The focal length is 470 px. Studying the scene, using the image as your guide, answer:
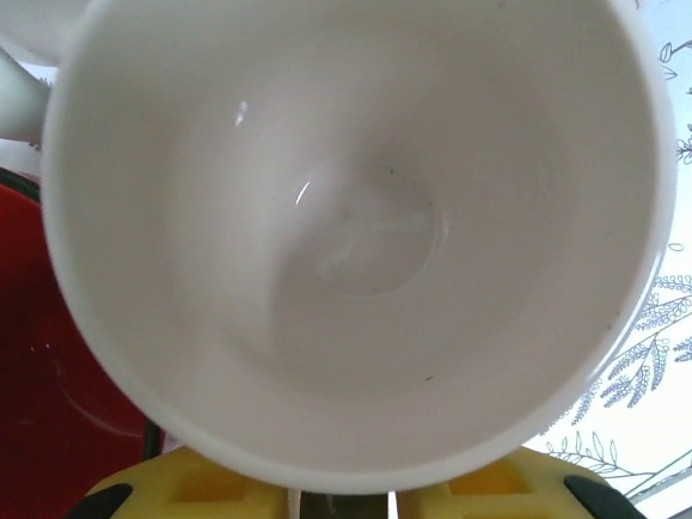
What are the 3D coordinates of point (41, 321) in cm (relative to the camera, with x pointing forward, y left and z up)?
(16.0, 10.7, -2.2)

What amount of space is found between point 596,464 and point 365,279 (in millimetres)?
102

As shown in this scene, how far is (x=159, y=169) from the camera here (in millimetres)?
87

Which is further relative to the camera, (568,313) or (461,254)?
(461,254)

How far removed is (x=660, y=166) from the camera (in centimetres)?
6.1

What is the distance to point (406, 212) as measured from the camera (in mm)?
129

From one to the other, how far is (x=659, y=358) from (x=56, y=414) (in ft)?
0.664

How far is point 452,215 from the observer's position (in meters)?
0.121

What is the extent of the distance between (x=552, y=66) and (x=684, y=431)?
137mm

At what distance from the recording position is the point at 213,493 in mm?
70

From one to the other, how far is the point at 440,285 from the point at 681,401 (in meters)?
0.101

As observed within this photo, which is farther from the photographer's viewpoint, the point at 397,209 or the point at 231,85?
the point at 397,209

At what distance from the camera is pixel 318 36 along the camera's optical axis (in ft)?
0.321

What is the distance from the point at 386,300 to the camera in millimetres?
123

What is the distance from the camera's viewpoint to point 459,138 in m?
0.111

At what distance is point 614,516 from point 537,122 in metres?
0.065

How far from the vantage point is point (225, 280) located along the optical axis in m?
0.102

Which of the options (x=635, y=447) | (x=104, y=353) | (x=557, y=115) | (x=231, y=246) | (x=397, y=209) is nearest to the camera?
(x=104, y=353)

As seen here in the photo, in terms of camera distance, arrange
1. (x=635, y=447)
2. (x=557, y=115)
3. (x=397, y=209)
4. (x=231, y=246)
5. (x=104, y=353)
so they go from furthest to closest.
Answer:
(x=635, y=447)
(x=397, y=209)
(x=231, y=246)
(x=557, y=115)
(x=104, y=353)

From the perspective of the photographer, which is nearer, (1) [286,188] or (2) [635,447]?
(1) [286,188]

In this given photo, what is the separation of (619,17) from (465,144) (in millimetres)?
49

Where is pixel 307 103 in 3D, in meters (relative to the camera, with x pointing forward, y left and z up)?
(0.115, 0.009, 0.038)

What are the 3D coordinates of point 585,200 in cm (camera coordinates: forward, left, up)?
(7.7, -4.0, 1.0)
